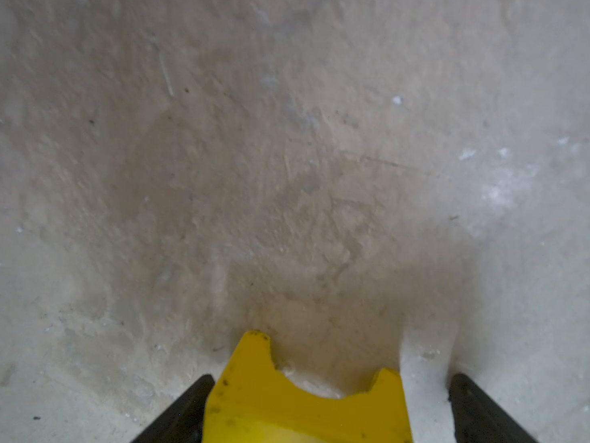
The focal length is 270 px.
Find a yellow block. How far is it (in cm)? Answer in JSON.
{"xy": [278, 432], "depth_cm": 7.2}
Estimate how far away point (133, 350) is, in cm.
10.7
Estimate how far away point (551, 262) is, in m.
0.083
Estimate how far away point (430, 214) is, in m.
0.081
